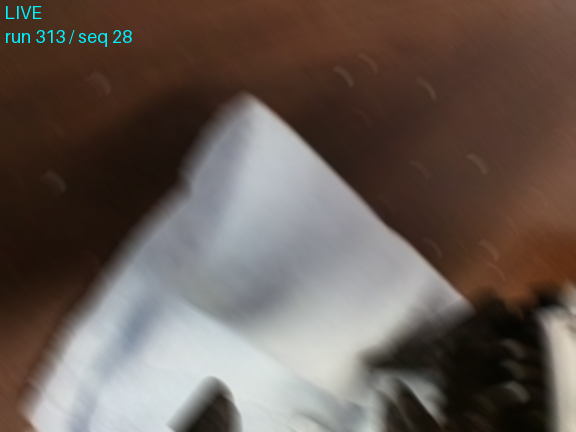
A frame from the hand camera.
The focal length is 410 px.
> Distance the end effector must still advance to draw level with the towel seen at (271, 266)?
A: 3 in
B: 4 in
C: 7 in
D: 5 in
A
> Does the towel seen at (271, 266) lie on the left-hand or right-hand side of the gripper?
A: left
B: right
A
